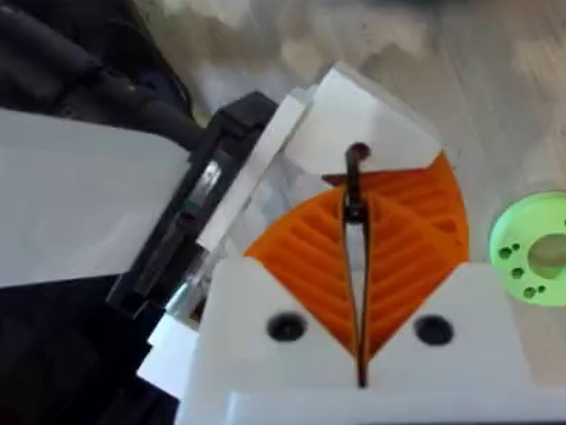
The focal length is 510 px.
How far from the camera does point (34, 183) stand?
0.523ft

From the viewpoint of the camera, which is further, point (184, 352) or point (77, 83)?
point (184, 352)

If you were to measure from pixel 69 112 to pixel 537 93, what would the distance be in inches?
10.98

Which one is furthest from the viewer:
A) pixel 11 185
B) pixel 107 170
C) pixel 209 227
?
pixel 209 227

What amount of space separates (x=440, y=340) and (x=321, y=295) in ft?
0.115

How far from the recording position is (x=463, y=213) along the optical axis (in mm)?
210

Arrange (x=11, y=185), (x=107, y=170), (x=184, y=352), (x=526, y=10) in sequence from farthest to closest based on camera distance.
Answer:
1. (x=526, y=10)
2. (x=184, y=352)
3. (x=107, y=170)
4. (x=11, y=185)

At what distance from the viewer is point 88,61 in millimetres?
221

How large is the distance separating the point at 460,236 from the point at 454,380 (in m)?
0.115

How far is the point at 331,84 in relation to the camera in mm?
186

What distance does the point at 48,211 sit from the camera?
0.552 feet

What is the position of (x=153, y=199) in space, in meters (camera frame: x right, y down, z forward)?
(-0.047, -0.005, 0.196)

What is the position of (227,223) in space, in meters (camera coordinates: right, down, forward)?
(-0.021, 0.004, 0.202)

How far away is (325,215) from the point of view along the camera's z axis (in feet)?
0.542

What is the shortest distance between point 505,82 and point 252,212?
214 mm

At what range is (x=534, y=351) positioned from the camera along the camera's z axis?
1.308 ft

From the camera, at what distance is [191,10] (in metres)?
0.369

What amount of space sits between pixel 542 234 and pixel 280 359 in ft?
0.940

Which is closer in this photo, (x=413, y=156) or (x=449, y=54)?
(x=413, y=156)

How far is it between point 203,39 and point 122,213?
0.224 m

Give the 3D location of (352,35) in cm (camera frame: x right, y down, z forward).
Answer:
(4.7, -12.1, 34.4)

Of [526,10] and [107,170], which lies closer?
[107,170]

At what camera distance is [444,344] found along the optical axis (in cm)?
11.7
